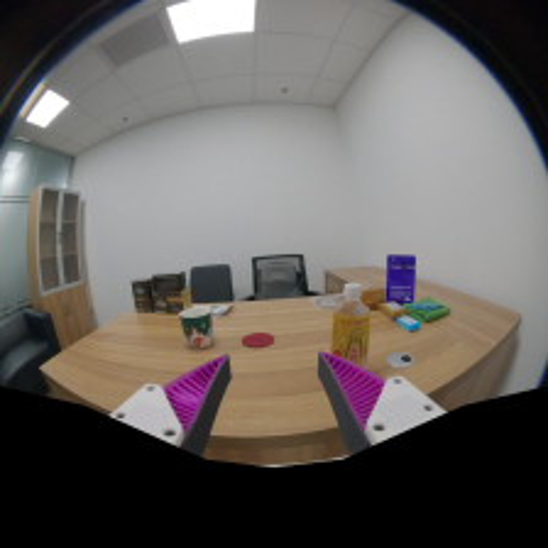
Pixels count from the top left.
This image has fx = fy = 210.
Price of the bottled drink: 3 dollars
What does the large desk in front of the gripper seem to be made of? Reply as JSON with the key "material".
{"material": "wood"}
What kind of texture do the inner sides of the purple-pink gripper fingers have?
Ridged, with parallel lines
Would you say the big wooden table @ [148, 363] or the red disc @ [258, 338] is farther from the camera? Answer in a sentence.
Of the big wooden table @ [148, 363] and the red disc @ [258, 338], the one with the larger depth is the red disc.
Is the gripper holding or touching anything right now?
No, the gripper is open and isn't holding anything.
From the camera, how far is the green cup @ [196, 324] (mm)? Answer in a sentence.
In this image, the depth of the green cup @ [196, 324] is roughly 503 mm.
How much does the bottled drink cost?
The bottled drink costs 3 dollars.
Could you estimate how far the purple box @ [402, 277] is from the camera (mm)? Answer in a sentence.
Relative to the camera, the purple box @ [402, 277] sits at a depth of 716 mm.
